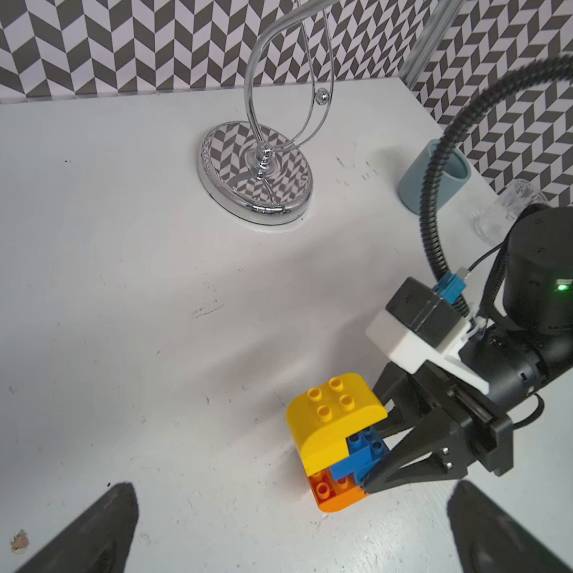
In the approach direction, what's the distance between the fingertips and the yellow brick at (339, 408)? ~9.7 centimetres
Should the jaws be shifted right to match up with the yellow brick at (339, 408)? yes
